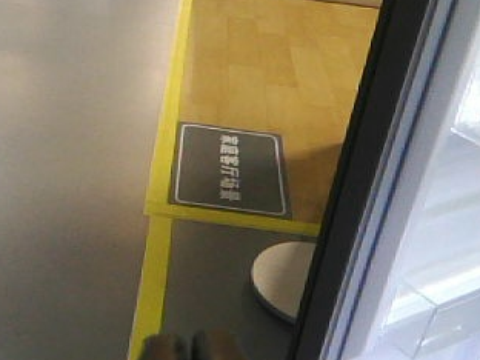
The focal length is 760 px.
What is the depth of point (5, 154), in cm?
195.1
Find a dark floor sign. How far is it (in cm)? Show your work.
Location: (226, 170)
Edge pixels: (176, 162), (284, 176)
Size in the image = sqrt((284 - 176)**2 + (176 - 162)**2) = 109 px
Physical size ~ 29.0 cm
Distance = focal length * physical size / size in the image = 760 * 29.0 / 109 = 202.2 cm
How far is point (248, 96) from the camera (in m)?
2.42
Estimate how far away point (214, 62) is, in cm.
263.2
